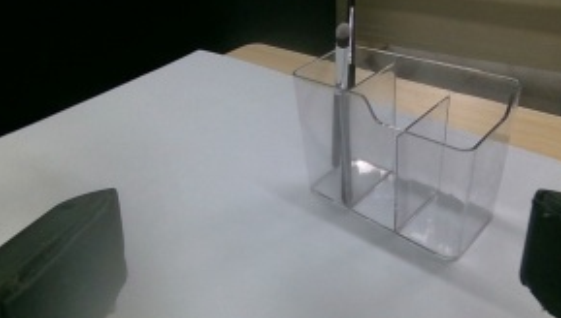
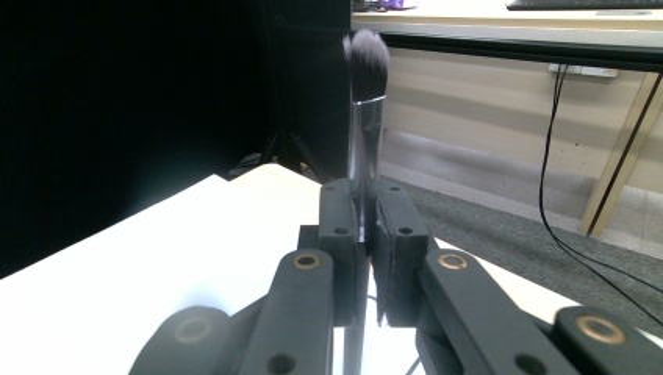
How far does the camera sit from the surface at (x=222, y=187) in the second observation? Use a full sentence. The z-distance from the camera to the surface at (x=222, y=187) in the second observation is 486 millimeters.
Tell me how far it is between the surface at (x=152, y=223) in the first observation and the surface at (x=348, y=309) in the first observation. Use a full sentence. A straight line from the surface at (x=152, y=223) in the first observation to the surface at (x=348, y=309) in the first observation would be 171 millimeters long.
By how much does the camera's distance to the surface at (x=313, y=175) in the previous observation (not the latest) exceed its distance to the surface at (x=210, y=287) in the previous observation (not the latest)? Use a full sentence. Along the depth axis, the surface at (x=313, y=175) in the previous observation (not the latest) lies beyond the surface at (x=210, y=287) in the previous observation (not the latest) by 53 millimeters.
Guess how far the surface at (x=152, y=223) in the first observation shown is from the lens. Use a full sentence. The surface at (x=152, y=223) in the first observation shown lies at roughly 333 millimeters from the camera.
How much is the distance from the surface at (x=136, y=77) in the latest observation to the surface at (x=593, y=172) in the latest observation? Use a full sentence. Between the surface at (x=136, y=77) in the latest observation and the surface at (x=593, y=172) in the latest observation, the distance is 1387 millimeters.
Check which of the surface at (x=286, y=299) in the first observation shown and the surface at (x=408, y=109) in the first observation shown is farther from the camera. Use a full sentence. Depth comparison of the surface at (x=286, y=299) in the first observation shown and the surface at (x=408, y=109) in the first observation shown: the farther is the surface at (x=408, y=109) in the first observation shown.
